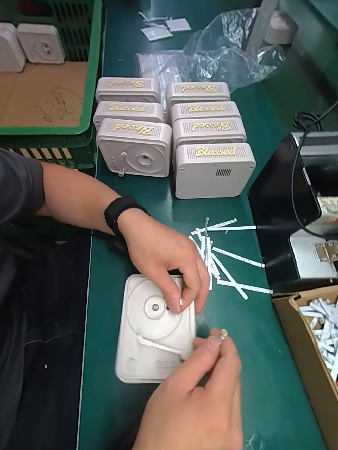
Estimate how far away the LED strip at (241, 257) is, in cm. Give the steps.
Endpoints: (212, 248), (264, 266)
Actual size ≈ 9.5 cm
Apparent size = sqrt((264 - 212)^2 + (266 - 248)^2) = 55 px
Focal length ≈ 200 px
Depth = focal length * actual size / apparent size = 200 * 9.5 / 55 = 34.5 cm
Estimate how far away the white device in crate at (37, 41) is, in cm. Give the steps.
Endpoints: (19, 24), (64, 62)
Actual size ≈ 21.4 cm
Apparent size = sqrt((64 - 19)^2 + (62 - 24)^2) = 59 px
Depth = focal length * actual size / apparent size = 200 * 21.4 / 59 = 72.5 cm
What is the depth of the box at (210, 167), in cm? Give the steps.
Endpoints: (175, 170), (254, 170)
Actual size ≈ 14.0 cm
Apparent size = 254 - 175 = 79 px
Depth = focal length * actual size / apparent size = 200 * 14.0 / 79 = 35.4 cm
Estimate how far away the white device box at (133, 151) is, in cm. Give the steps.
Endpoints: (97, 143), (171, 143)
Actual size ≈ 13.9 cm
Apparent size = 171 - 97 = 74 px
Depth = focal length * actual size / apparent size = 200 * 13.9 / 74 = 37.6 cm
